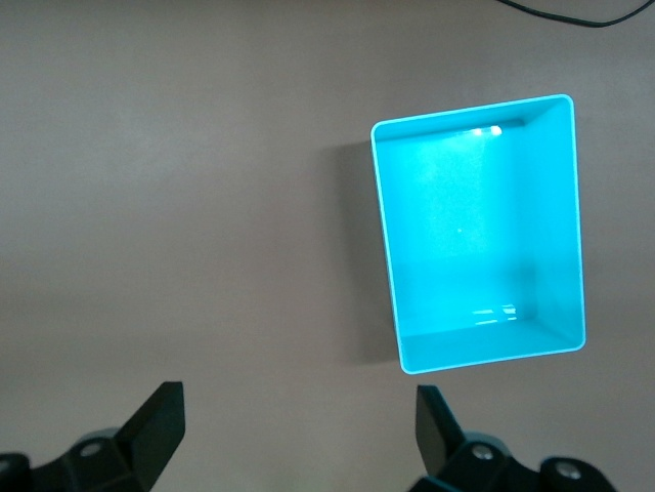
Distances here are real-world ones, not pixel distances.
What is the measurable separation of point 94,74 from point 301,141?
1.008ft

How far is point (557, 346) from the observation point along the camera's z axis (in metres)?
0.506

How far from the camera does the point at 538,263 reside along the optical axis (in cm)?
58.8

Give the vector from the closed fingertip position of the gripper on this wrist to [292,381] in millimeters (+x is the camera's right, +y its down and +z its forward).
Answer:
(-49, 152, 460)

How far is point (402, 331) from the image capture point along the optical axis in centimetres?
61.0

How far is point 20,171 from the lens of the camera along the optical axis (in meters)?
0.576

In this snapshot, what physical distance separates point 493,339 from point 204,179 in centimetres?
47.4

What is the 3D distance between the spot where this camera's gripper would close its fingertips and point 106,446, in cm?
7.5

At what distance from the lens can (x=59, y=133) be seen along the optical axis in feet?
1.863

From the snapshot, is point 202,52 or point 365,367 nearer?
point 202,52

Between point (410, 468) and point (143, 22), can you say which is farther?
point (410, 468)

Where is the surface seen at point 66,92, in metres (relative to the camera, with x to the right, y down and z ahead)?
(-0.376, -0.221, 0.559)

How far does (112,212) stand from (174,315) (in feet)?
0.586

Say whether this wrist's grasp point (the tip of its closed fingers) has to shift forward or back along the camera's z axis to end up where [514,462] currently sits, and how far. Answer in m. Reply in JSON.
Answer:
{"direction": "back", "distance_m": 0.058}

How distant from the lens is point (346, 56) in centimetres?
55.1

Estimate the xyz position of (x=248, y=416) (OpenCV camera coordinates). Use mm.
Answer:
(-131, 271, 633)

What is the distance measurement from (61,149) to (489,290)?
667mm

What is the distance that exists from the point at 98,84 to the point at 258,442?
1.945ft

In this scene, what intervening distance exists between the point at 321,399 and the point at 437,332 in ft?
0.690

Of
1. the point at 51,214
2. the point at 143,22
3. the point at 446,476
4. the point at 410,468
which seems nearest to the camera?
the point at 446,476

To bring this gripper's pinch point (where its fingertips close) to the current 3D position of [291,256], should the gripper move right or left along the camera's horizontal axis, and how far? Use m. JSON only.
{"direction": "left", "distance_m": 0.047}

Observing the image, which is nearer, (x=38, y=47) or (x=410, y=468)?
(x=38, y=47)

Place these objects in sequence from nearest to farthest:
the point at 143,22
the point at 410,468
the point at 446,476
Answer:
the point at 446,476 → the point at 143,22 → the point at 410,468

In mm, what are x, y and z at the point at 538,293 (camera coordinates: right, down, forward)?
(317, 70, 597)

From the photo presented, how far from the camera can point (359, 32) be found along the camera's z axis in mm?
546

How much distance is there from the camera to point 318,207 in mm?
583

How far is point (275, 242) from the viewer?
59.1cm
